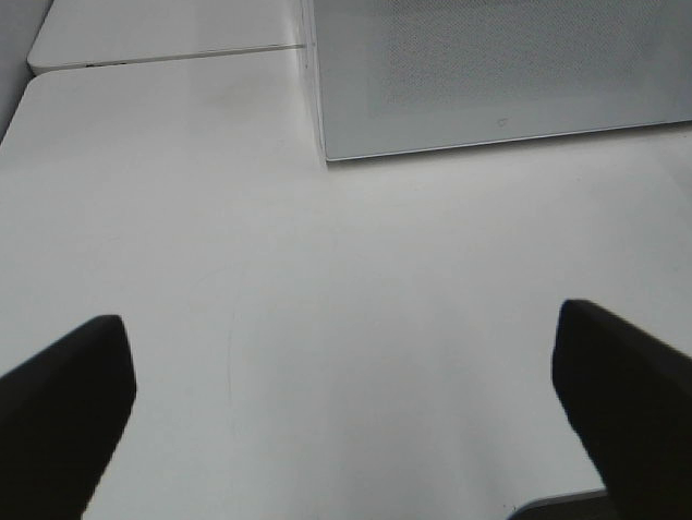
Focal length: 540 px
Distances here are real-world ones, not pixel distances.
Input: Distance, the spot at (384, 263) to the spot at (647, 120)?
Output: roughly 0.321 meters
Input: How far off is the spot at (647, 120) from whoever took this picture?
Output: That's 0.549 meters.
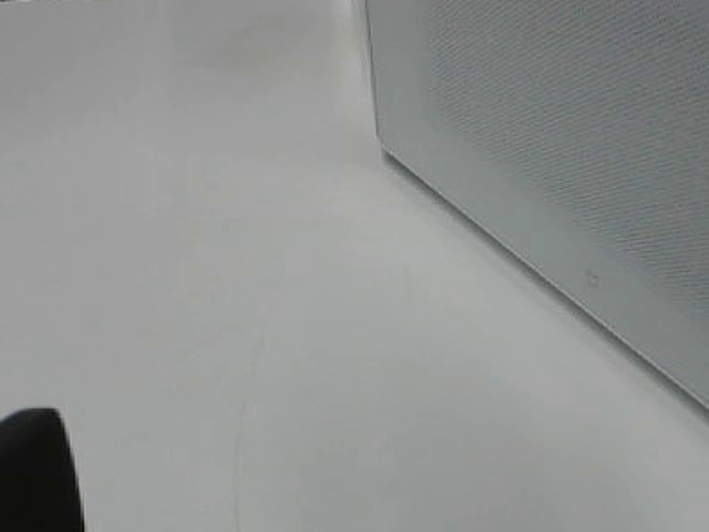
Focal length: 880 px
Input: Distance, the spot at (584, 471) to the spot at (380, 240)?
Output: roughly 0.181 meters
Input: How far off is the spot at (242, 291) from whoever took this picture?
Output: That's 0.496 meters.
